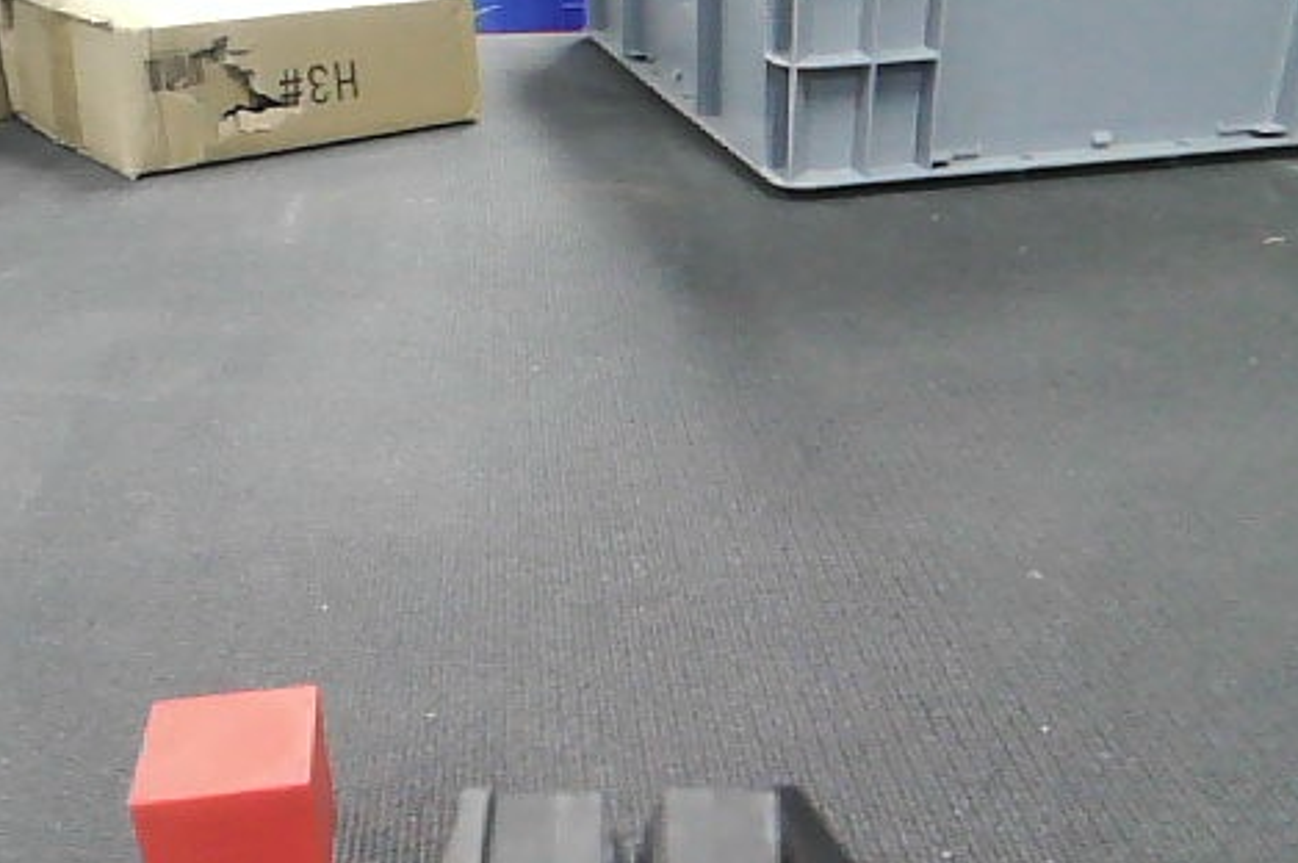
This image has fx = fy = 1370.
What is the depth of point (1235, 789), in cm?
32.2
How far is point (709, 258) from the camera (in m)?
0.68
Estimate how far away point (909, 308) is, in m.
0.61
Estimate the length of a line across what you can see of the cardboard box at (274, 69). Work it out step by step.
True span ≈ 32.4 cm
Edge pixels: (10, 85), (474, 58)
Span in the image = sqrt((474 - 10)^2 + (85 - 58)^2) = 465 px
